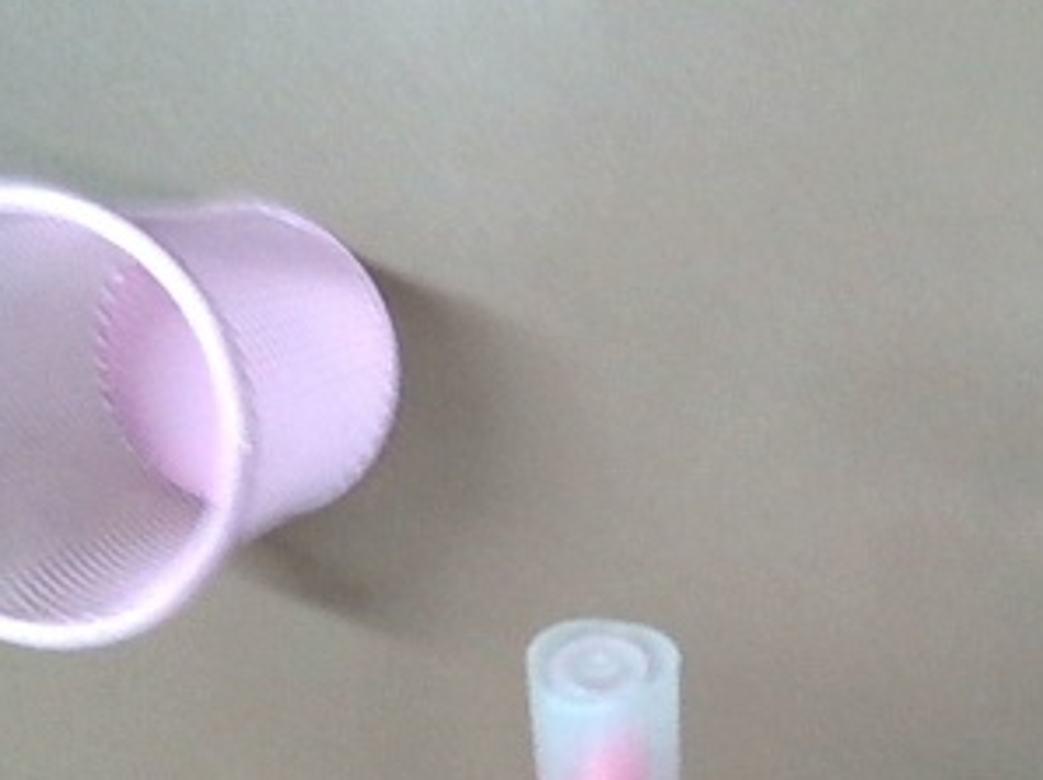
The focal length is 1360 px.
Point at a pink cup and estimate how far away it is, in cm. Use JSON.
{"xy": [68, 393], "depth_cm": 33.4}
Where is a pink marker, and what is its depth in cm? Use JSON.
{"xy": [603, 680], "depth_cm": 13.9}
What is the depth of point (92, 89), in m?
0.340
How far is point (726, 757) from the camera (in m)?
0.356
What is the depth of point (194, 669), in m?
0.369
